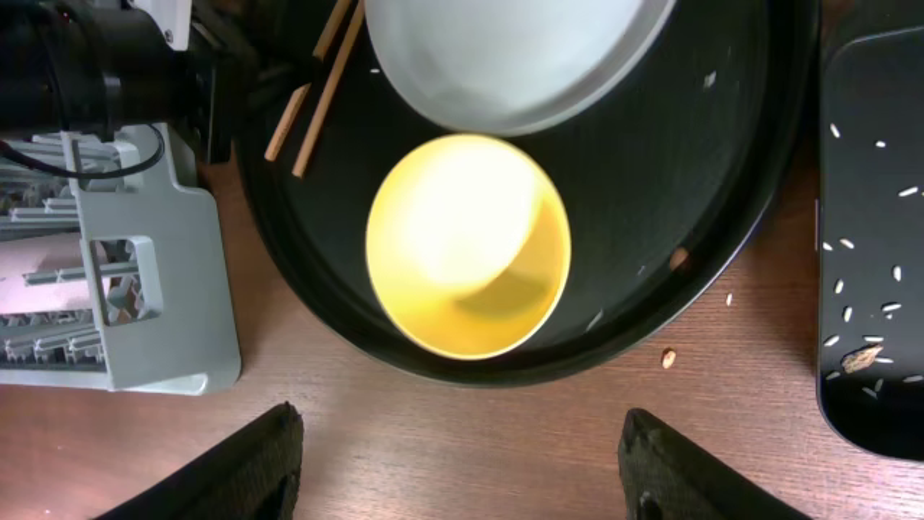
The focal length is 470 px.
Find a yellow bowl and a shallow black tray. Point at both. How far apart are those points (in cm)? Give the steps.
Yellow bowl: pixel (465, 246), depth: about 28.4 cm
Shallow black tray: pixel (874, 217), depth: about 21.0 cm
Gap across the image: about 18.4 cm
Depth gap = 28.4 - 21.0 = 7.4 cm
Total distance = sqrt(gap across the image^2 + depth gap^2) = sqrt(18.4^2 + 7.4^2) = 19.8 cm
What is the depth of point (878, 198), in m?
0.209
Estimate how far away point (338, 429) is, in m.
0.373
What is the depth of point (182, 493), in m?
0.060
